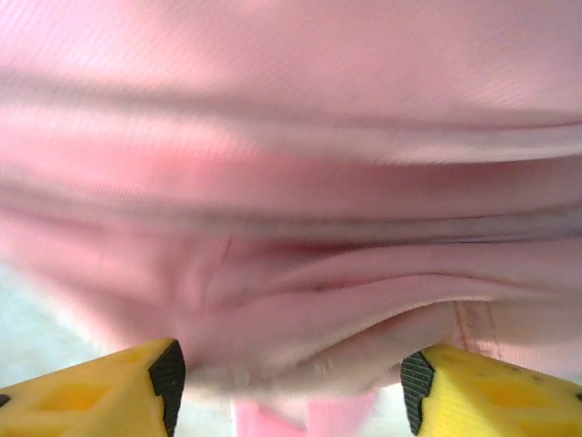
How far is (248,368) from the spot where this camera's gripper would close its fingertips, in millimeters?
13

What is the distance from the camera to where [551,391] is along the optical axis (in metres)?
0.06

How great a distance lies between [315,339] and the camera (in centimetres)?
9.1

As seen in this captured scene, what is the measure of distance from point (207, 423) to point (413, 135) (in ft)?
0.52

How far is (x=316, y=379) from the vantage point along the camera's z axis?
97 mm

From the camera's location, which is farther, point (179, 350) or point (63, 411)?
point (179, 350)

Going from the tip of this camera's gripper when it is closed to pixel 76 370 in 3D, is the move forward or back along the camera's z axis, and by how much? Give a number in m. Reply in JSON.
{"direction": "back", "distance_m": 0.020}

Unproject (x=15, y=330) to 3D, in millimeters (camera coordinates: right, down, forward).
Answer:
(-173, 68, 222)

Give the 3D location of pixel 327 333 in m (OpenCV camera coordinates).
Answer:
(0.009, 0.028, 0.090)

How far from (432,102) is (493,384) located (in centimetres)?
6.1

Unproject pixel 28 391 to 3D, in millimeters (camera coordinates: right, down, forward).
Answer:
(-49, 31, 66)

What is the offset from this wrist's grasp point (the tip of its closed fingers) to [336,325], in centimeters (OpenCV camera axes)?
(1.1, -0.9, -0.3)

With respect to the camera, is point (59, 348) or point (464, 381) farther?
point (59, 348)

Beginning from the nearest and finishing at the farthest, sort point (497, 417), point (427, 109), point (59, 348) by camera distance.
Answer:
1. point (497, 417)
2. point (427, 109)
3. point (59, 348)

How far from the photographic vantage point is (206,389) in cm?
9.5

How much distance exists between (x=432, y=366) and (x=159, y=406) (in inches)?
2.41

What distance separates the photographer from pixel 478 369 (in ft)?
0.24

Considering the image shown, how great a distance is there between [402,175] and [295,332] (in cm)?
5.1

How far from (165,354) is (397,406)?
0.303 feet

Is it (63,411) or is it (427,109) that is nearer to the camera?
(63,411)

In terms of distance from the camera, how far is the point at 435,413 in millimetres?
75

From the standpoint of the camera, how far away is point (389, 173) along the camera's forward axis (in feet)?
0.32

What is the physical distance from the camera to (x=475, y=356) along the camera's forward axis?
3.07 inches

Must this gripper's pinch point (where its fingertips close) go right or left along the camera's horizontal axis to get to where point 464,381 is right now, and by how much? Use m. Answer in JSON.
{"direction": "right", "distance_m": 0.032}

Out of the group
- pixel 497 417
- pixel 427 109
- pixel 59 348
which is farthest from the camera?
pixel 59 348

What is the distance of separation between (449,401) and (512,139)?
2.35 inches

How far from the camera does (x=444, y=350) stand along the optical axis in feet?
0.27
